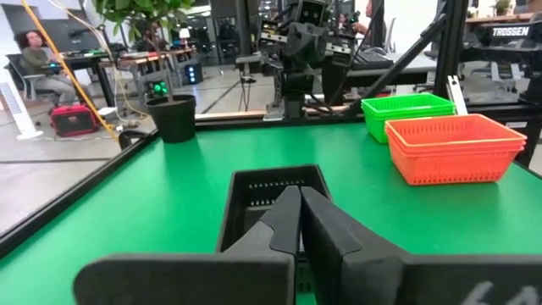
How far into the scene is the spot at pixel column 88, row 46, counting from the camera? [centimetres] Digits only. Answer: 374.6
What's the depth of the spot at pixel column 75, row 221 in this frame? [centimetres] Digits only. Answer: 40.8
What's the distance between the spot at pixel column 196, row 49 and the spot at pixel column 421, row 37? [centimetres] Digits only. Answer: 472.5
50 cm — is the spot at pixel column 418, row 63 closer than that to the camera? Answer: No
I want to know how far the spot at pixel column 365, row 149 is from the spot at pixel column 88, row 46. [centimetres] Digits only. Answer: 446.5
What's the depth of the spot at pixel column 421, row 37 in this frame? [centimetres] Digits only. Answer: 62.9
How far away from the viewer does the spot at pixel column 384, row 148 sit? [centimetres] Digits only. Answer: 54.3
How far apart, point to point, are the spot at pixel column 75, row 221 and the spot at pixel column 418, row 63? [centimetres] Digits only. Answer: 112.2
